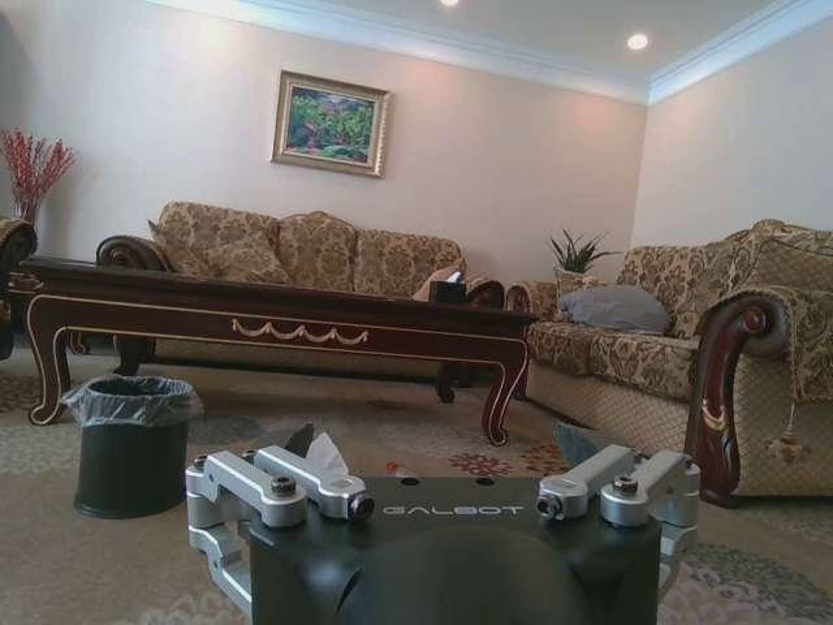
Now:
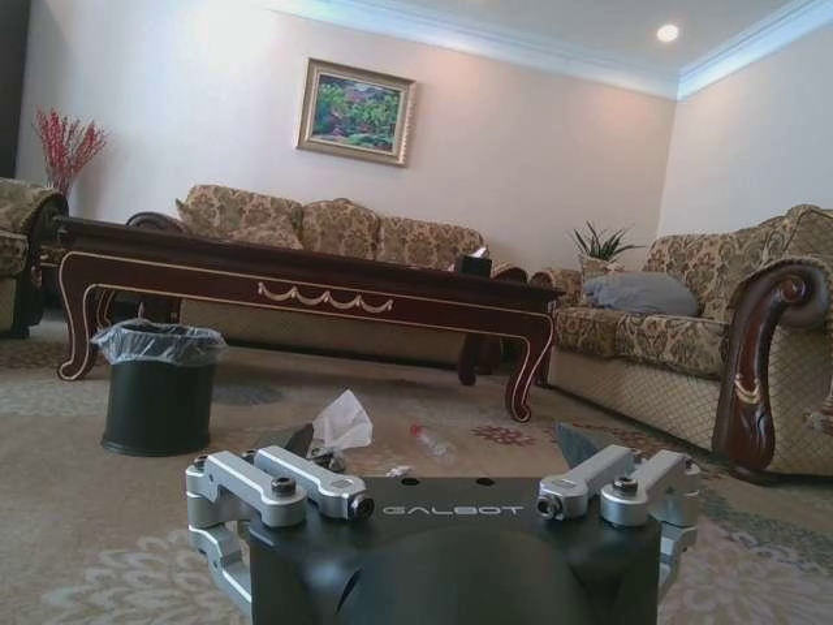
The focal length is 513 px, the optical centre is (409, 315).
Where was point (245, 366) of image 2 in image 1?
[223, 394]
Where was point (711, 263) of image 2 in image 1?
[681, 276]
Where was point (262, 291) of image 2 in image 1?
[236, 327]
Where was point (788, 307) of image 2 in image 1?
[750, 337]
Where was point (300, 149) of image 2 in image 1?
[274, 162]
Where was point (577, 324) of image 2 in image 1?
[552, 341]
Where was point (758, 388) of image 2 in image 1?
[723, 415]
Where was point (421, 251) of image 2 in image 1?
[398, 264]
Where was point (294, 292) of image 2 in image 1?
[269, 327]
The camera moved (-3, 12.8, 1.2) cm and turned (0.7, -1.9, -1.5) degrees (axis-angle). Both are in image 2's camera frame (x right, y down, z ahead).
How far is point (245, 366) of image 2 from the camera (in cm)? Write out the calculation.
In image 1: (223, 394)
Lens distortion: small
With the camera's turn undone = (223, 394) rotated by (-0.7, 1.9, 1.5) degrees = (240, 395)
Disparity in y = 395 − 366 = 29 px
Pixels from centre = 395 − 315 = 80 px
Depth = (focal length × move down − pixels from centre × move ahead) / disparity = (513 × 12.8 − 80 × 1.2) / 29 = (6566.4 − 96) / 29 = 6470.4 / 29 = 223.1 cm
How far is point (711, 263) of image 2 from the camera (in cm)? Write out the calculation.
In image 1: (681, 276)
Lens distortion: small
With the camera's turn undone = (681, 276) rotated by (-0.7, 1.9, 1.5) degrees = (704, 289)
Disparity in y = 289 − 263 = 26 px
Pixels from centre = 289 − 315 = -26 px
Depth = (focal length × move down − pixels from centre × move ahead) / disparity = (513 × 12.8 − (-26) × 1.2) / 26 = (6566.4 − (-31.2)) / 26 = 6597.6 / 26 = 253.8 cm
